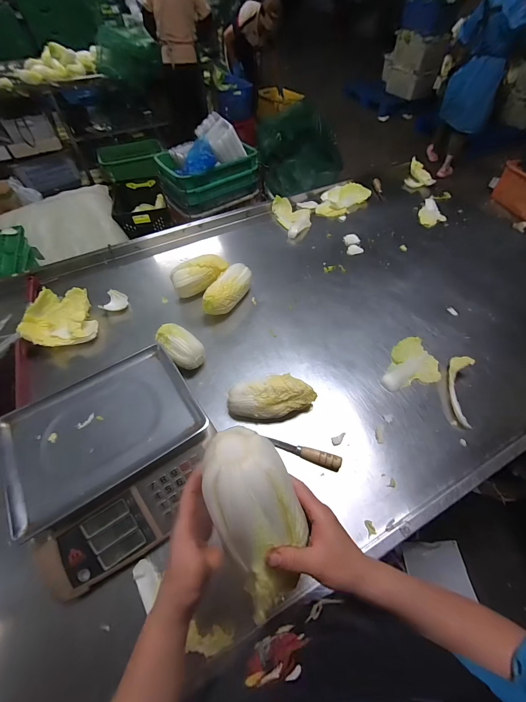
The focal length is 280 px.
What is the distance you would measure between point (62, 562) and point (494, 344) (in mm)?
1043

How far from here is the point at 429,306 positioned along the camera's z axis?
2.783 ft

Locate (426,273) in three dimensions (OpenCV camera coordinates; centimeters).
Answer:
(52.3, -24.9, 91.4)

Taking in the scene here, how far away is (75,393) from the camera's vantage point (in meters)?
0.577

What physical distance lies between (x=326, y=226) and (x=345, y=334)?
1.651ft

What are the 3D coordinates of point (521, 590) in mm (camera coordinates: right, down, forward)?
(958, 887, 1056)

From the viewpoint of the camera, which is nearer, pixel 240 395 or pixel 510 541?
pixel 240 395

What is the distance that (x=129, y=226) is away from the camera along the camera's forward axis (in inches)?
78.89

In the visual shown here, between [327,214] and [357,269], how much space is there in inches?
12.64

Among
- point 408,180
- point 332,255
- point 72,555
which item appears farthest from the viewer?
point 408,180

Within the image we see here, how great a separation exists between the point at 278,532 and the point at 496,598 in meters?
1.350

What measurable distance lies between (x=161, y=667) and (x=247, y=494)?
0.170 m

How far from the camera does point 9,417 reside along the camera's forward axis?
534 millimetres

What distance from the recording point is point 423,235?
104.1cm

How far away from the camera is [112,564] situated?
478 millimetres

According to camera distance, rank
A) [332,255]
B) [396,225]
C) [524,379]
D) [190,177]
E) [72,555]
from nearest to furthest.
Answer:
[72,555]
[524,379]
[332,255]
[396,225]
[190,177]

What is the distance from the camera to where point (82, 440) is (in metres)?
0.525

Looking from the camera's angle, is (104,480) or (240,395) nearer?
(104,480)

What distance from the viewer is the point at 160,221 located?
2.016 meters

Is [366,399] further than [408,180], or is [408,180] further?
[408,180]

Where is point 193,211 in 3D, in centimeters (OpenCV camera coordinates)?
(-43.3, -86.3, 176.8)

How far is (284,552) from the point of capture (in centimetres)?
27.2

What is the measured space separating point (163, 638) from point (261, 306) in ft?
2.329
